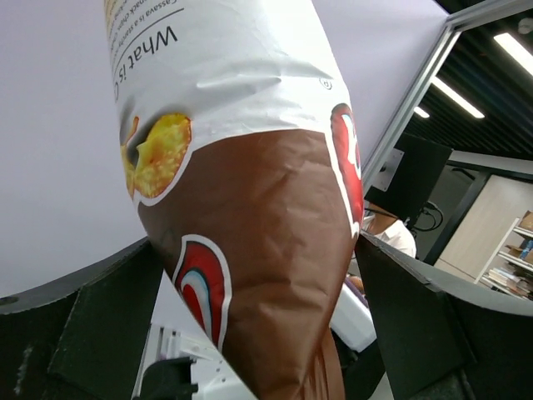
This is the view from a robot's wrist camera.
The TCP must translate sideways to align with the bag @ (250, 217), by 0.003 m left.
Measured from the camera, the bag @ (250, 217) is 0.091 m away.
